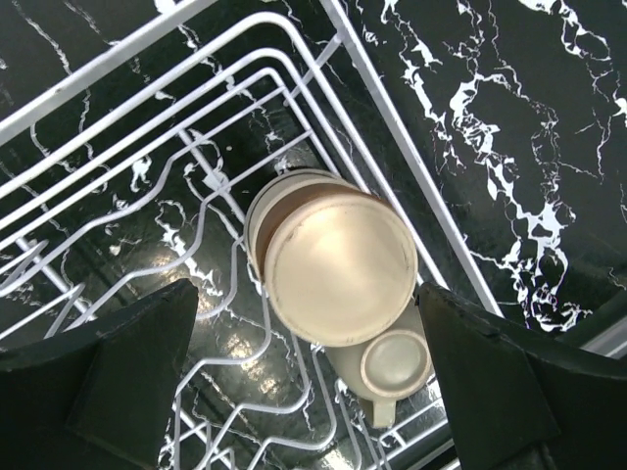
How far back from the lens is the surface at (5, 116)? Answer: 22.2 cm
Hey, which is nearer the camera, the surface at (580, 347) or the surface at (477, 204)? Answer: the surface at (477, 204)
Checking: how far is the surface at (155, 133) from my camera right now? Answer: 23.5 cm
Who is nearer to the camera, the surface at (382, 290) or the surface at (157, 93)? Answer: the surface at (382, 290)
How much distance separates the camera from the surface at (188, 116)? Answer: 23.6 cm
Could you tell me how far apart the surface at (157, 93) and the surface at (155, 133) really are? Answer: 2.4 cm
